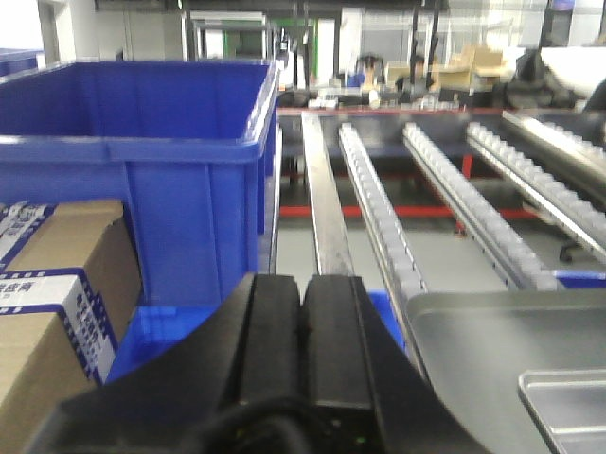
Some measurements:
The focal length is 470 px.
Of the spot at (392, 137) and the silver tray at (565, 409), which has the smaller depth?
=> silver tray at (565, 409)
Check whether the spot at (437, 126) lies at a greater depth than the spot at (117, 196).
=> yes
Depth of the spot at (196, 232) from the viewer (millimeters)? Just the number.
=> 421
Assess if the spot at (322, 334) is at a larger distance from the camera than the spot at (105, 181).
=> no
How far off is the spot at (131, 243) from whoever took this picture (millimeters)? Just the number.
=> 420
